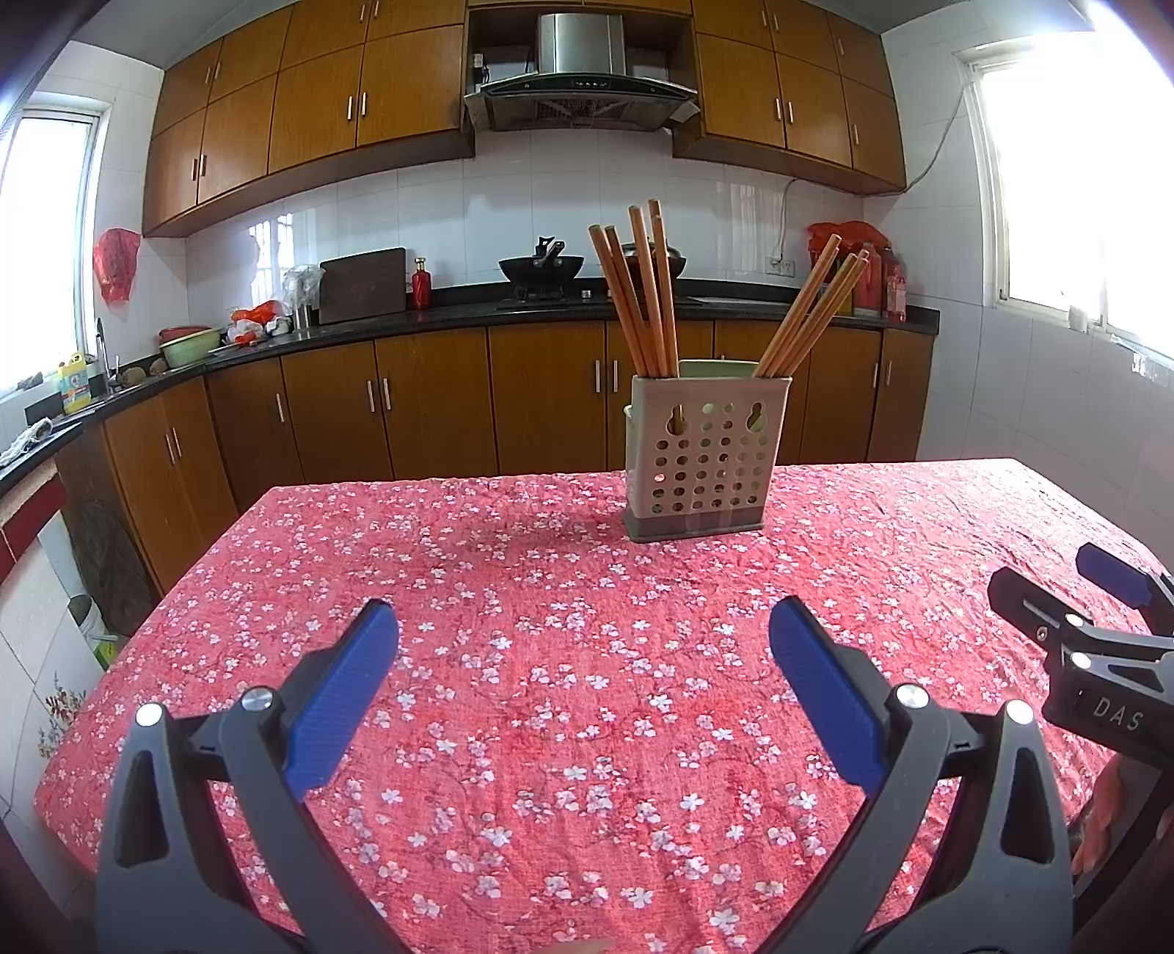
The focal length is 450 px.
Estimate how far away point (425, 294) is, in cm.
172.0
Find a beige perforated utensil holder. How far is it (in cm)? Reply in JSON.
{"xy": [703, 432], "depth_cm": 34.9}
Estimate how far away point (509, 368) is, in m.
1.420
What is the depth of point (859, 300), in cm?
169.4
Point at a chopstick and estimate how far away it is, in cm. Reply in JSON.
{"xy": [797, 312], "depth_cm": 29.1}
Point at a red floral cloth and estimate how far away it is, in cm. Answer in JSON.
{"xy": [585, 746], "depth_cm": 20.5}
